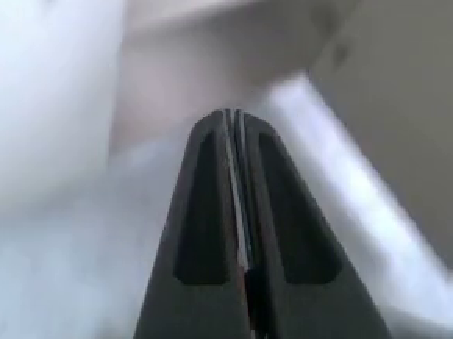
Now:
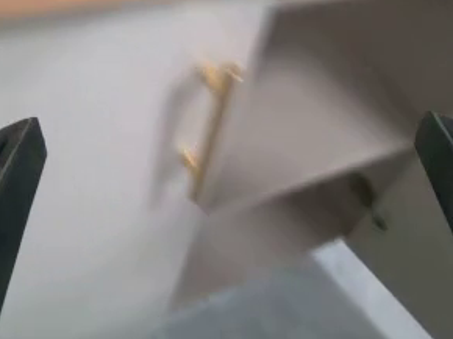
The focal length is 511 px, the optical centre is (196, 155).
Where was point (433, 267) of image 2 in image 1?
[396, 98]
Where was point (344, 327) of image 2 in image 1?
[299, 169]
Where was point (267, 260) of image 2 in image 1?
[218, 96]
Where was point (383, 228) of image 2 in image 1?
[342, 60]
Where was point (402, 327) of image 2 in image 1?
[358, 168]
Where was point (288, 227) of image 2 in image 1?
[242, 62]
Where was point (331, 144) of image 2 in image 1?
out of view
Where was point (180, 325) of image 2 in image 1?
[125, 168]
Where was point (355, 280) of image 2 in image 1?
[313, 122]
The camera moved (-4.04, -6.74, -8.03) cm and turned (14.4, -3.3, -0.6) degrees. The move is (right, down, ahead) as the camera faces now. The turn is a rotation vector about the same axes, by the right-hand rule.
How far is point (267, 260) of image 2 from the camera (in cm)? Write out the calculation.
Same point in image 1: (218, 96)
Lens distortion: small
Without the rotation = (218, 96) rotated by (-14.4, 3.3, 0.6) degrees = (248, 226)
Parallax in y = 226 - 260 = -34 px
Pixels from centre = 226 - 155 = 71 px
Depth = (focal length × move down - pixels from centre × move ahead) / parallax = (511 × (-6.74) - 71 × (-8.03)) / (-34) = (-3444.14 - (-570.13)) / (-34) = -2874.01 / (-34) = 84.5 cm
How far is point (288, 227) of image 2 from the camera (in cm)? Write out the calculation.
Same point in image 1: (242, 62)
Lens distortion: small
Without the rotation = (242, 62) rotated by (-14.4, 3.3, 0.6) degrees = (271, 192)
Parallax in y = 192 - 227 = -35 px
Pixels from centre = 192 - 155 = 37 px
Depth = (focal length × move down - pixels from centre × move ahead) / parallax = (511 × (-6.74) - 37 × (-8.03)) / (-35) = (-3444.14 - (-297.11)) / (-35) = -3147.03 / (-35) = 89.9 cm
